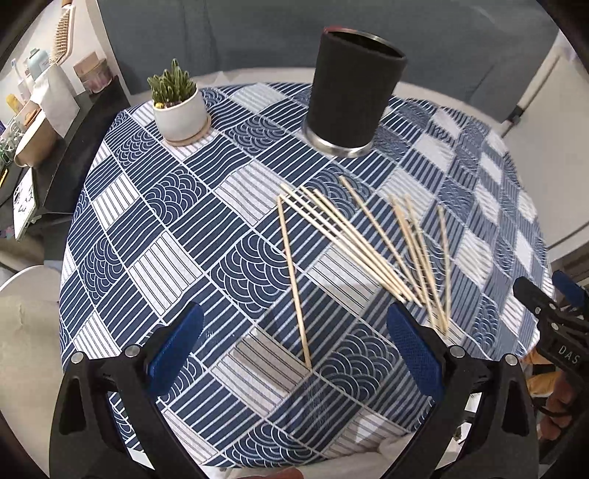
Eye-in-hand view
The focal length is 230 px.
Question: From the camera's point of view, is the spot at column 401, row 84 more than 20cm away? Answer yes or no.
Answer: Yes

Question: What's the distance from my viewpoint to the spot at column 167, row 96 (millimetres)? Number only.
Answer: 223

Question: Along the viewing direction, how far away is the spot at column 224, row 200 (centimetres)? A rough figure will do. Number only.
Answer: 26

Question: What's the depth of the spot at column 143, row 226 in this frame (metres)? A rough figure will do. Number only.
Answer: 0.24

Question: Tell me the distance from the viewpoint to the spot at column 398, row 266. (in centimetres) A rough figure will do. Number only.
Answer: 25

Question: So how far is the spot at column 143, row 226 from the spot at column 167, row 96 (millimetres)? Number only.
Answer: 177

